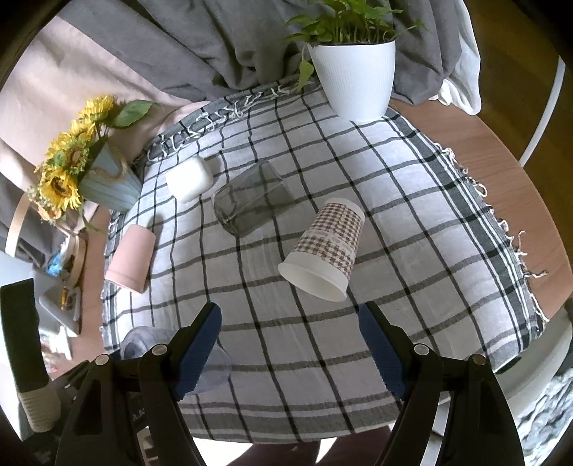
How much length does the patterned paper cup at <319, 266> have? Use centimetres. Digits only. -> 10.4
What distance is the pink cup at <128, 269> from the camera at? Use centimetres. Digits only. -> 27.3
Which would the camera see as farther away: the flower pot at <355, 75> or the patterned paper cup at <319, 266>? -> flower pot
